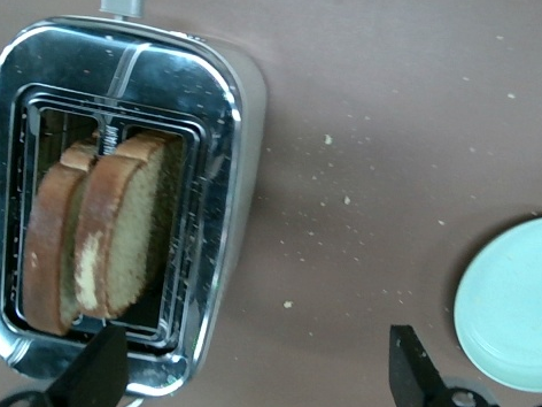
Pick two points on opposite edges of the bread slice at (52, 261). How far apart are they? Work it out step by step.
Physical size: about 10.3 cm
Endpoints: (45, 331), (64, 151)
Apparent size = sqrt((64 - 45)^2 + (331 - 151)^2) = 181 px
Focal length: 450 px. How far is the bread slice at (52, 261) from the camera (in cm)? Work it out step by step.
Depth = focal length * physical size / apparent size = 450 * 10.3 / 181 = 25.6 cm
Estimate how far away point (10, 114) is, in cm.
25.9
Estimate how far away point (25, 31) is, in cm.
25.0
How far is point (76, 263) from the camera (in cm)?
23.1
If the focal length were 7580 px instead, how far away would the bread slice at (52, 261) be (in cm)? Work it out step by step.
Depth = focal length * physical size / apparent size = 7580 * 10.3 / 181 = 431.3 cm
